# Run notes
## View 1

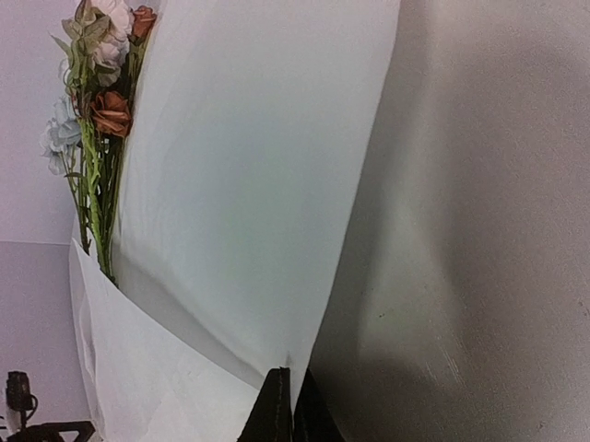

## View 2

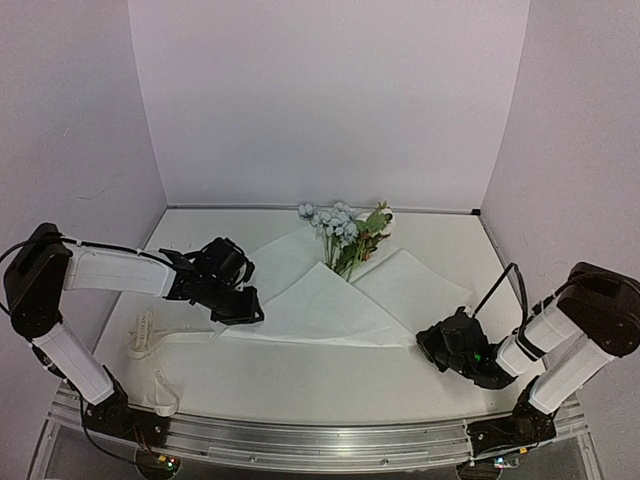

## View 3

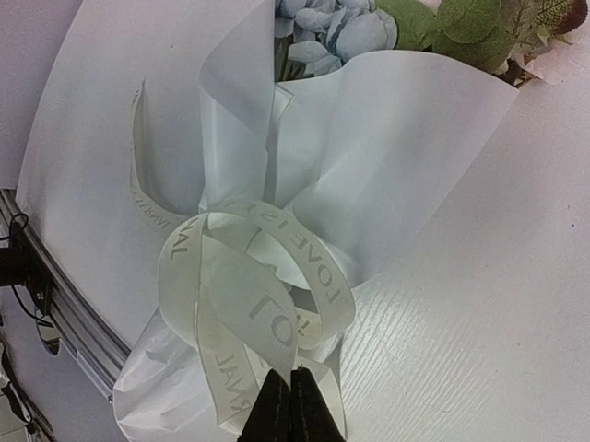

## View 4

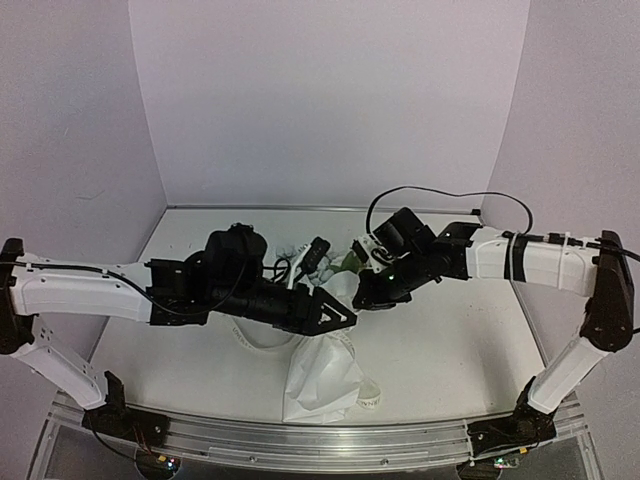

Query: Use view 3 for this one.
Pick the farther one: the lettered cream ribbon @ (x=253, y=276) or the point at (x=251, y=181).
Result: the point at (x=251, y=181)
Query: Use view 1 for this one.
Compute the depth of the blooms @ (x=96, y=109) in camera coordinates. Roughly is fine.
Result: Somewhere near 0.22 meters.
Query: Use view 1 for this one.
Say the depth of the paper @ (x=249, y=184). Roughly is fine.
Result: That's 0.12 meters.
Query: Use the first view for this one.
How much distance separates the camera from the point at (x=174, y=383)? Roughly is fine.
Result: I'd say 0.17 meters.
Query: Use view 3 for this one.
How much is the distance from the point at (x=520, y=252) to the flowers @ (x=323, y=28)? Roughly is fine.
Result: Roughly 0.19 meters in a straight line.
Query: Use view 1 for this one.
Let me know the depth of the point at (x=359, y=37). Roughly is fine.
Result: It's roughly 0.09 meters from the lens.
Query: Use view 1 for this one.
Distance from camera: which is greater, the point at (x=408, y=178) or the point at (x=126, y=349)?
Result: I think the point at (x=126, y=349).
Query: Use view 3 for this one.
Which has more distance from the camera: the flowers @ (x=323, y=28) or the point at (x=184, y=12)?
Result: The point at (x=184, y=12) is the farther one.
